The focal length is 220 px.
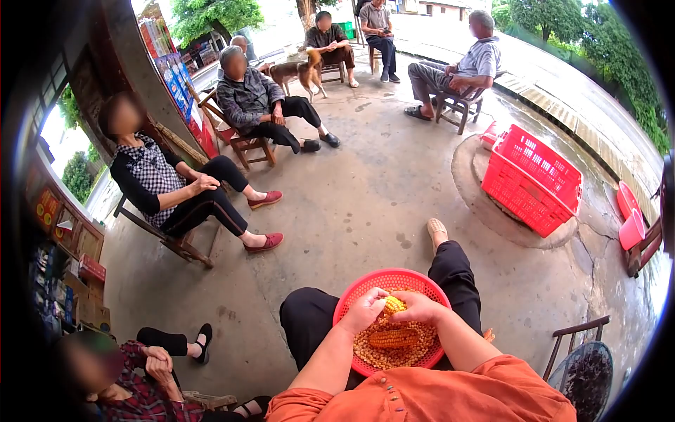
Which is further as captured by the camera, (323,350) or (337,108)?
(337,108)

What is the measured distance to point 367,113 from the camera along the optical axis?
1.875m

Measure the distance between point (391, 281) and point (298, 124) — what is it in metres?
1.662

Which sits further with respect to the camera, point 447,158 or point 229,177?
point 447,158

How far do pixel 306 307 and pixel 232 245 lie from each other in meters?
0.910

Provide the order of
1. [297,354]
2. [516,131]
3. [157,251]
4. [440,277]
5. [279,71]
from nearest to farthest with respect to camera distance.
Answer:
[297,354], [440,277], [516,131], [157,251], [279,71]

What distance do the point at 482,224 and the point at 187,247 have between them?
1646 mm

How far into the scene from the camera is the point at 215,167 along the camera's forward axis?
39.30 inches

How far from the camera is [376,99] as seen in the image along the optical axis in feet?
6.924

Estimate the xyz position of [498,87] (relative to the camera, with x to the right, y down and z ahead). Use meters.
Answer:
(2.553, -2.014, 2.641)

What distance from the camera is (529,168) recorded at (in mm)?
1101

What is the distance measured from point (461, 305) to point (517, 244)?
0.857 metres

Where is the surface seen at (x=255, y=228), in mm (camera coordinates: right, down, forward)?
(-568, 142, 1216)

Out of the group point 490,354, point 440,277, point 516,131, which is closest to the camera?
point 490,354

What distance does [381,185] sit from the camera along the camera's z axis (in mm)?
1316

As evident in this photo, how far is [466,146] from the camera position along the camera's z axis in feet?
4.793

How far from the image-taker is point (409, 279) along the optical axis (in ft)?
1.925

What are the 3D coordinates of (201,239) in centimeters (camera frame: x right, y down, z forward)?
(-97.3, 22.8, 117.0)

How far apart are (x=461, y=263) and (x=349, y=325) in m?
0.360

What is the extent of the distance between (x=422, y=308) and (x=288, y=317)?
0.325 m

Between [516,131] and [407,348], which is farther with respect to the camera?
[516,131]

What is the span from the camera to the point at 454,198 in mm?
1199

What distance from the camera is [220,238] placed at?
1173mm
